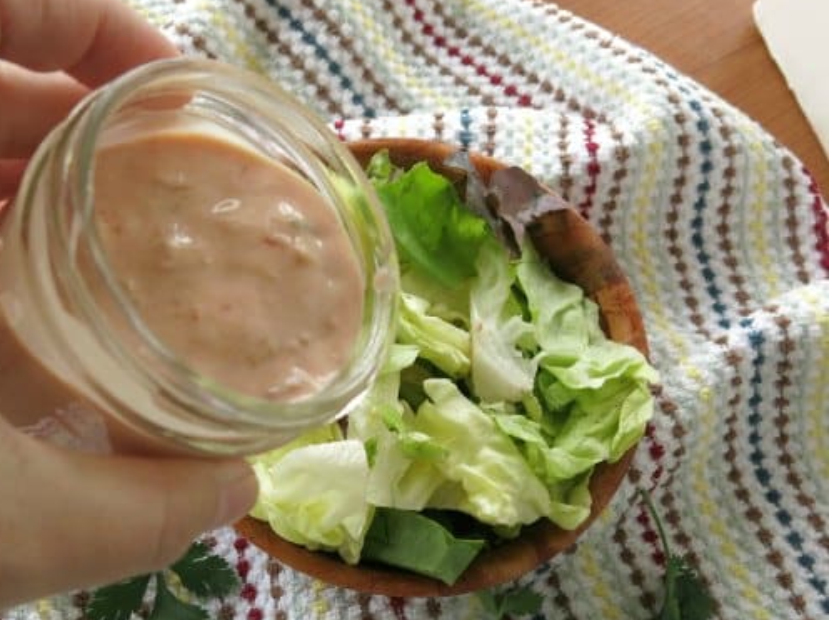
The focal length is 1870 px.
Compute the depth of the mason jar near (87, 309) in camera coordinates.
0.379 m

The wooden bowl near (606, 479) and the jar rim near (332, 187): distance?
0.144 m

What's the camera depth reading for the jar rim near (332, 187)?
0.446 m

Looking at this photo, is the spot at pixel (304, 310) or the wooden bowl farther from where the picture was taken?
The wooden bowl

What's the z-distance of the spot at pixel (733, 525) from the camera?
0.605 m

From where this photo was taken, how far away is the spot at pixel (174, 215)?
0.414 m

